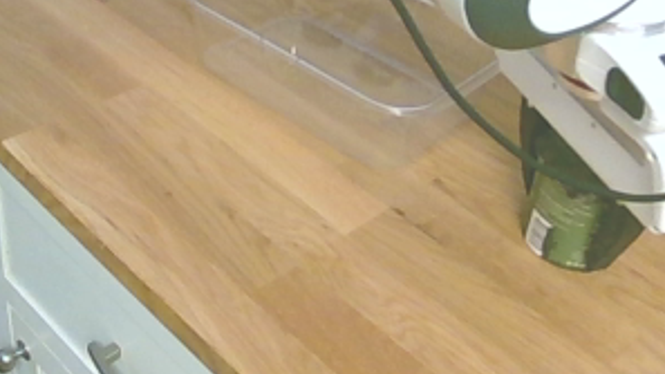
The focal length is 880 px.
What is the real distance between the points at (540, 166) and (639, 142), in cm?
15.1
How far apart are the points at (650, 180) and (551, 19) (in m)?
0.150
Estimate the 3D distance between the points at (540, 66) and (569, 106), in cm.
3.8
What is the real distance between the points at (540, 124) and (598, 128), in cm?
8.5
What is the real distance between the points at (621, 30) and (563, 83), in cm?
9.4
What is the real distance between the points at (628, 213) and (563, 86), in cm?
9.3
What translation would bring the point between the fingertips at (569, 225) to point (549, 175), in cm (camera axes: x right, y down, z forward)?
-0.9, -3.7, 1.9
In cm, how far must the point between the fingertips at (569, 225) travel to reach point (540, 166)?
4.9
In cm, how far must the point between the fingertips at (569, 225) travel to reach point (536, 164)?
5.2
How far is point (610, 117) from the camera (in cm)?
54.8
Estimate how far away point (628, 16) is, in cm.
48.9
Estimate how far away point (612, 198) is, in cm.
58.0
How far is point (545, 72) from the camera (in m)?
0.604
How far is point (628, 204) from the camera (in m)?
0.565
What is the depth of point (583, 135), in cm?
57.9
